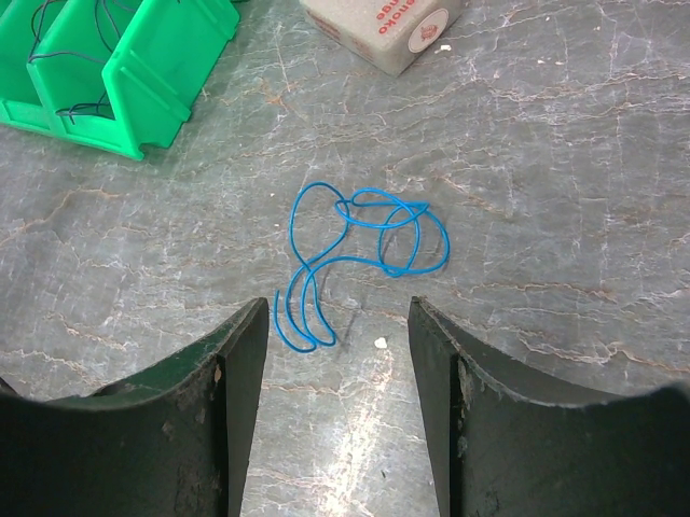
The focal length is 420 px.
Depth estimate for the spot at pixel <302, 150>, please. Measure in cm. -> 30.4 centimeters.
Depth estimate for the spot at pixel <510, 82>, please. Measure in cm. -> 25.4 centimeters.
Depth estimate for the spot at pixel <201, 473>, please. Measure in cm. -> 7.8 centimeters.
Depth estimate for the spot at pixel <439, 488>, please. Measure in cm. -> 10.8 centimeters.
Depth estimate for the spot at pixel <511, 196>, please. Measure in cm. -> 23.0 centimeters.
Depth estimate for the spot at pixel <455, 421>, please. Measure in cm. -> 9.1 centimeters.
